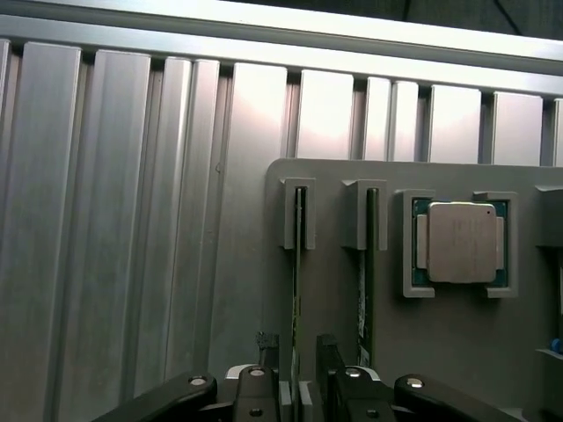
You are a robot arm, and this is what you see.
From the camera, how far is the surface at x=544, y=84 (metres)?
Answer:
0.214 metres
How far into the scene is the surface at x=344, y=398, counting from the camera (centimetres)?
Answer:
8.8 centimetres
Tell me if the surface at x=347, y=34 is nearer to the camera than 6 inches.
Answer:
no
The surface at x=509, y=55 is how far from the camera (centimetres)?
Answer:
21.4 centimetres
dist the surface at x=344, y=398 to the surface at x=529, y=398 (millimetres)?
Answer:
179 millimetres
